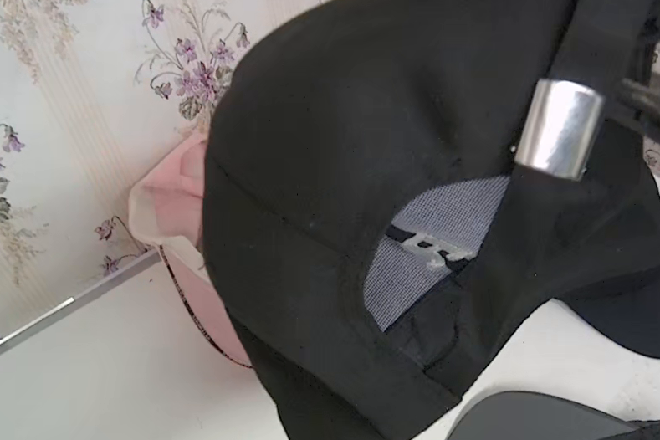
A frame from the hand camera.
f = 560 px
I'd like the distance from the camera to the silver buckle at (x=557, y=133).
5.6 in
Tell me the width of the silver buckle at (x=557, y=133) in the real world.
0.7 in
